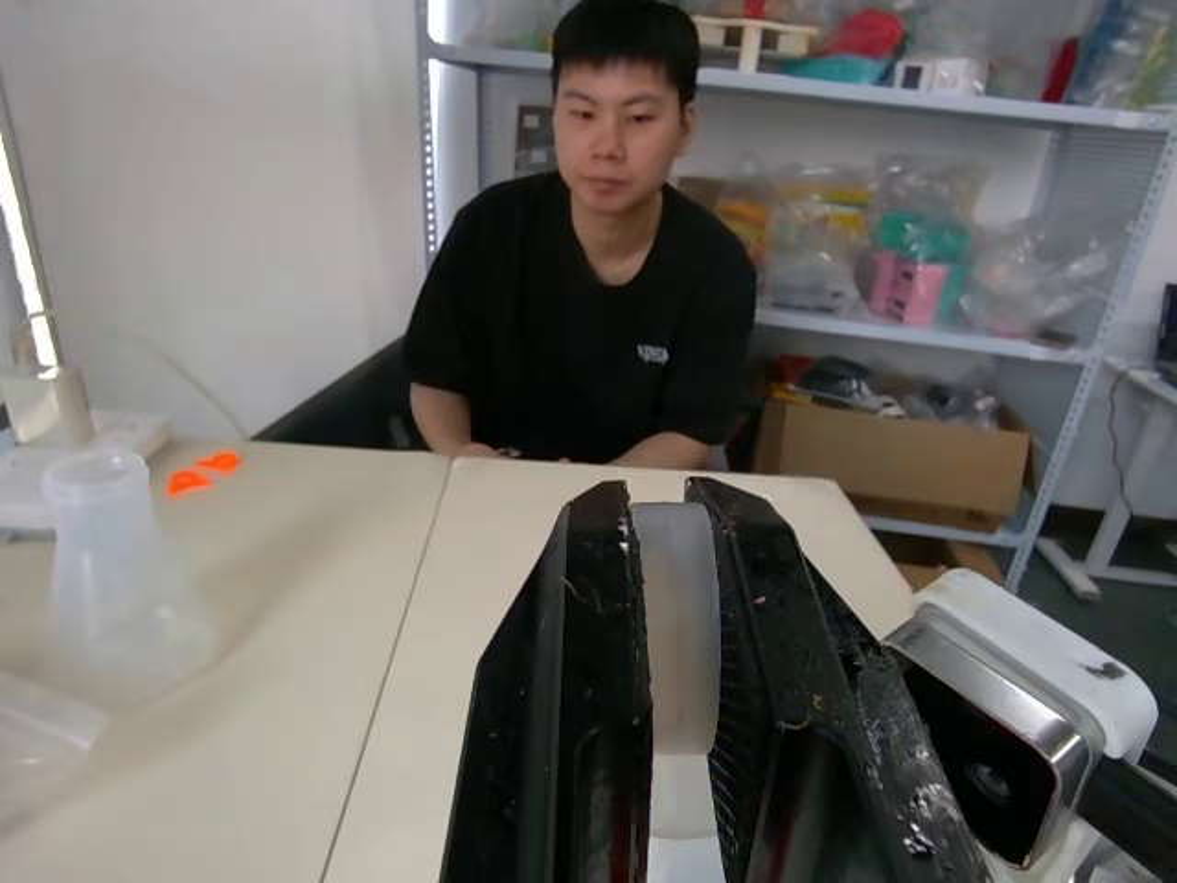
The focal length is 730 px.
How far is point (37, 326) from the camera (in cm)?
88.6
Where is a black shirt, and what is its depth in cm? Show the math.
Location: (574, 366)
Opposite edges: (417, 301), (746, 338)
Size in pixels = sqrt((746 - 417)^2 + (338 - 301)^2) = 331 px
Real size ≈ 45.2 cm
Distance = focal length * real size / size in pixels = 730 * 45.2 / 331 = 99.7 cm
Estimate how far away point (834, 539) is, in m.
0.658
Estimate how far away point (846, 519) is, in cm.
69.1
